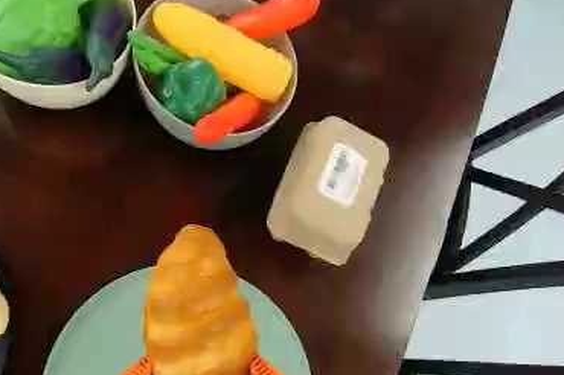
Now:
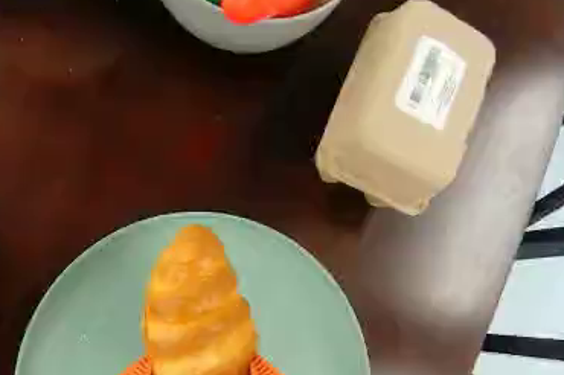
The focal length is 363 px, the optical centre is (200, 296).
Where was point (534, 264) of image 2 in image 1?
[484, 301]
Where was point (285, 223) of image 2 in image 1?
[246, 272]
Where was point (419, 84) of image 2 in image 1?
[334, 176]
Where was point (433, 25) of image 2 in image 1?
[344, 135]
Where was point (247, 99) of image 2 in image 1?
[216, 182]
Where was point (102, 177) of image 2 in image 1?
[108, 239]
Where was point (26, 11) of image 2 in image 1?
[53, 119]
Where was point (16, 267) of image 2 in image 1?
[41, 306]
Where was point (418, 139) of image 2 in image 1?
[334, 214]
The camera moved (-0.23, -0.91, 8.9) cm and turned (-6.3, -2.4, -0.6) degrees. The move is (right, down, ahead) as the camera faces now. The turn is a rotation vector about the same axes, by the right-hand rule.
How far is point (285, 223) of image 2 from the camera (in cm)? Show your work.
In image 1: (246, 272)
Lens distortion: small
Without the rotation = (246, 272) rotated by (6.3, 2.4, 0.6) degrees = (263, 232)
Parallax in x = 263 − 285 = -22 px
Pixels from centre = 263 − 200 = 63 px
Depth = (focal length × move right − pixels from centre × move ahead) / parallax = (363 × (-0.23) − 63 × 8.9) / (-22) = (-83.49 − 560.7) / (-22) = -644.19 / (-22) = 29.3 cm
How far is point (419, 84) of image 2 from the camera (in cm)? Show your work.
In image 1: (334, 176)
Lens distortion: small
Without the rotation = (334, 176) rotated by (6.3, 2.4, 0.6) degrees = (360, 129)
Parallax in x = 360 − 419 = -59 px
Pixels from centre = 360 − 200 = 160 px
Depth = (focal length × move right − pixels from centre × move ahead) / parallax = (363 × (-0.23) − 160 × 8.9) / (-59) = (-83.49 − 1424) / (-59) = -1507.49 / (-59) = 25.6 cm
